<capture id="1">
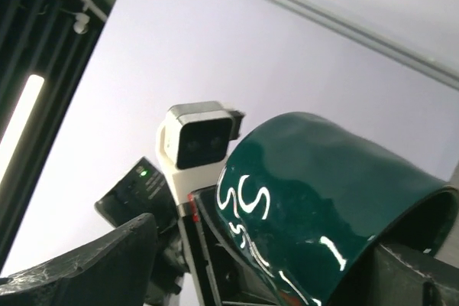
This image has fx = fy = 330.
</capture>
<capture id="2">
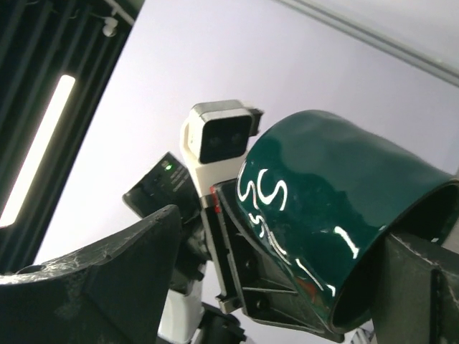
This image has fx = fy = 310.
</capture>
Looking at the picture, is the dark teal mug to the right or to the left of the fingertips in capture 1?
right
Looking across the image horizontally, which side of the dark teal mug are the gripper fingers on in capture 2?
left
